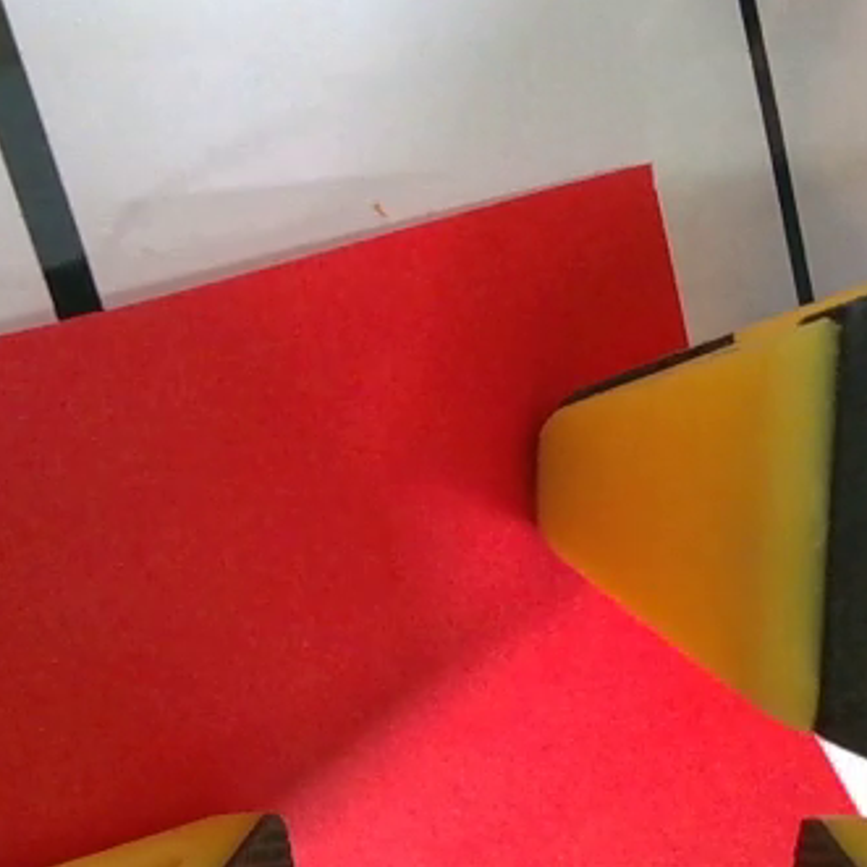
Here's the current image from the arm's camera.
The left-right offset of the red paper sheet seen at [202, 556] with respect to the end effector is 3.0 centimetres left.
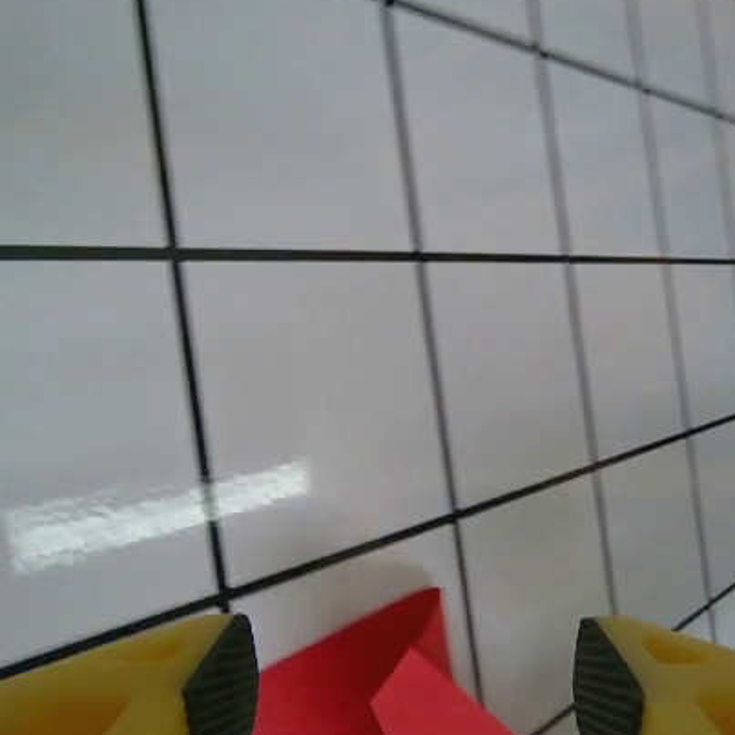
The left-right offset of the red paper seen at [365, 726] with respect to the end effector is 1.5 centimetres left.
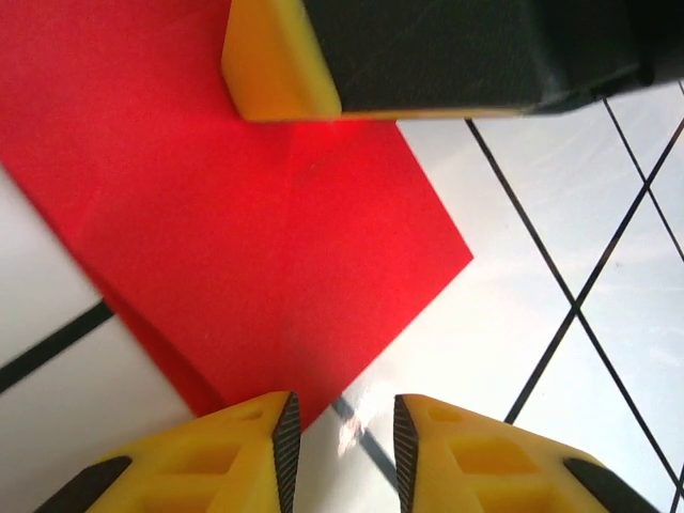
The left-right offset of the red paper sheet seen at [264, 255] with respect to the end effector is 2.0 centimetres left.
